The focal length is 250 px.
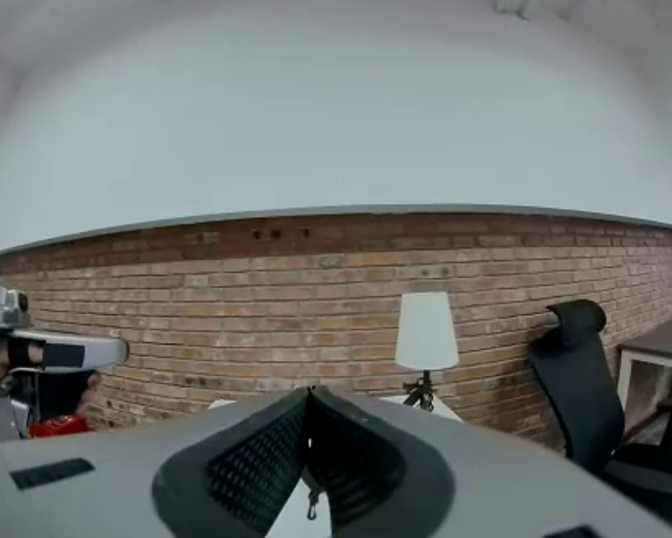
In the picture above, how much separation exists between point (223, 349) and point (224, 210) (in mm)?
527

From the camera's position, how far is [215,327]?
0.88 meters

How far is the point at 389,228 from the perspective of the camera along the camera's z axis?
93.8 centimetres

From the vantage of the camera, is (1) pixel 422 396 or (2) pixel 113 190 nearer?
(1) pixel 422 396

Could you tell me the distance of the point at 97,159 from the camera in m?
0.79

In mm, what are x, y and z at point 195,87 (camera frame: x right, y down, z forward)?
(-598, -797, 828)

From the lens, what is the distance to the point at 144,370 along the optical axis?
0.85 metres

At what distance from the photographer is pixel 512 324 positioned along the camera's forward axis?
36.14 inches

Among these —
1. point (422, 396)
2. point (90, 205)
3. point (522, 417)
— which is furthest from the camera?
point (522, 417)

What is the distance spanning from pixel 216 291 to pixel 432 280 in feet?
2.75

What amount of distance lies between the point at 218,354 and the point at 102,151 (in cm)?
108.0

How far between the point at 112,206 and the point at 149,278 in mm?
348

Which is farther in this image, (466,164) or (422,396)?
(466,164)

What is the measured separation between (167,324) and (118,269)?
1.238ft

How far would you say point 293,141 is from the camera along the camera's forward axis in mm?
815

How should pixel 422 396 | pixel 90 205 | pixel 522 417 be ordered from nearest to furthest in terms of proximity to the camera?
1. pixel 422 396
2. pixel 90 205
3. pixel 522 417

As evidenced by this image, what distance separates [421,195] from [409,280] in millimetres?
314

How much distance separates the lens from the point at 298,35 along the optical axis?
2.859 feet

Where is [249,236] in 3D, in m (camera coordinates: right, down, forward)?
(-0.337, -0.128, 0.919)

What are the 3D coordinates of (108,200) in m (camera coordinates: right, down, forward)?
(-0.947, -0.290, 0.773)

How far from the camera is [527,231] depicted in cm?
95.7

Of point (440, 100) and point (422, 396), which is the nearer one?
point (422, 396)

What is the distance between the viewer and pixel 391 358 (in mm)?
891
